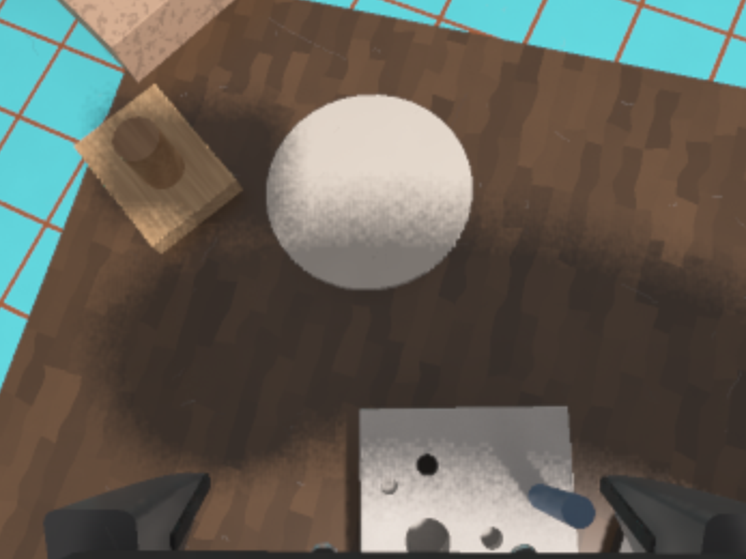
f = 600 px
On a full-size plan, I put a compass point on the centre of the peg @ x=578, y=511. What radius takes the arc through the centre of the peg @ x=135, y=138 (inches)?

8.4 in.

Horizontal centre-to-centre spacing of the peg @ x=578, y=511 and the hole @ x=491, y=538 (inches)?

0.9 in.

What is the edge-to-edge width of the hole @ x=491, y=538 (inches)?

0.3 in.

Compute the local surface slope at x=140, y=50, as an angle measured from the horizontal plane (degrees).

90 deg.

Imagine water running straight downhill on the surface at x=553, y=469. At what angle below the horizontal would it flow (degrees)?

0 deg.

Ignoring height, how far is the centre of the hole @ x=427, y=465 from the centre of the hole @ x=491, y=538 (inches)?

1.4 in.

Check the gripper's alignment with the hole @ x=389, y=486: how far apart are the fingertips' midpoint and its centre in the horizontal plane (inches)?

0.4 in.

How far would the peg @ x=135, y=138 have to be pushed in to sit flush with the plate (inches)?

1.1 in.

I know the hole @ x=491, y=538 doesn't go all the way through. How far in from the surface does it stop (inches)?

0.4 in.

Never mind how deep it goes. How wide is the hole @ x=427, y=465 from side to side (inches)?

0.3 in.

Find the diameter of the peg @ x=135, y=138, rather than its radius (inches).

0.8 in.

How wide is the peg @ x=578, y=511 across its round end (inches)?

0.4 in.

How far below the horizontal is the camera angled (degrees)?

74 deg.

